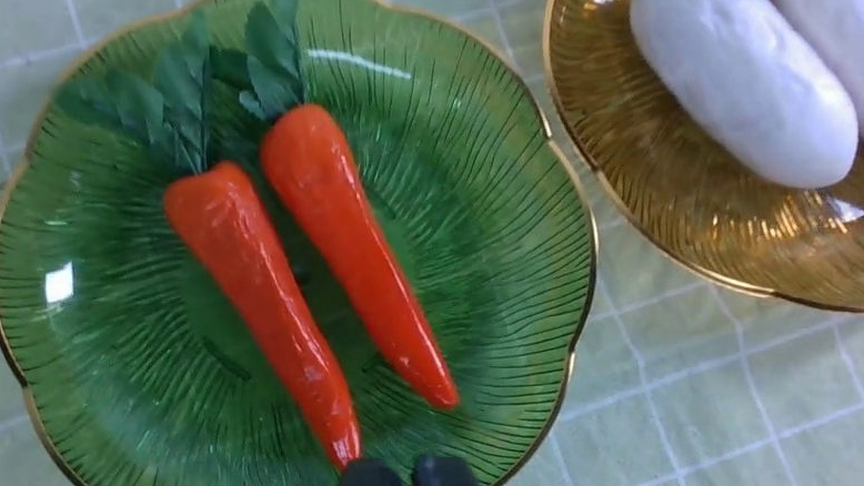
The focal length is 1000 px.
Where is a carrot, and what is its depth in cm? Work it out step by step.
Position in the image: (307, 155)
Edges: (252, 8), (396, 372)
Apparent span = √((396 − 252)² + (372 − 8)²) = 391 px
Physical span ≈ 16.8 cm
Distance from the camera = focal length × physical span / apparent span = 1000 × 16.8 / 391 = 43.0 cm
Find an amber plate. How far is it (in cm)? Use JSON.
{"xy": [859, 246], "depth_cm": 47.1}
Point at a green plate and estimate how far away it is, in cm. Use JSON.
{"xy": [173, 433], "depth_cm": 43.2}
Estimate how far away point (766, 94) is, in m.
0.439
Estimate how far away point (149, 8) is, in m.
0.477
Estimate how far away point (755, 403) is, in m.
0.459
